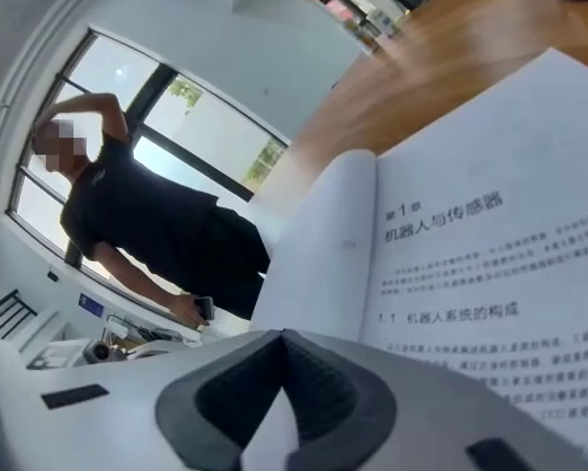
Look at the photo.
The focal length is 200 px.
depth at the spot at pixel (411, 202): 12 cm
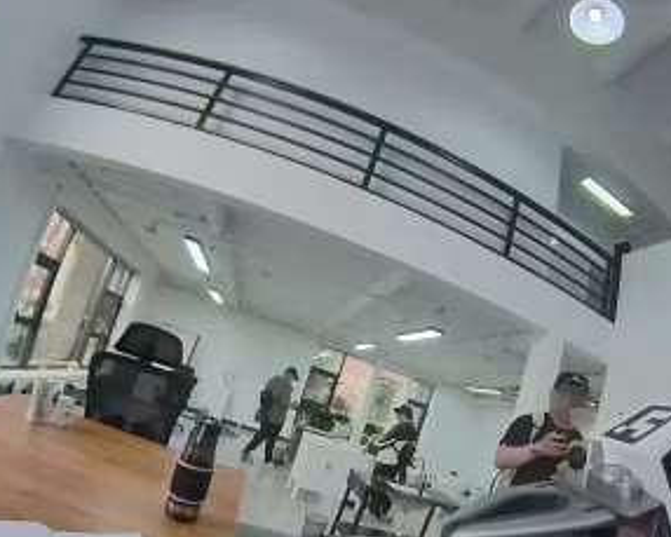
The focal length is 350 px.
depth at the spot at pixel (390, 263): 303 cm
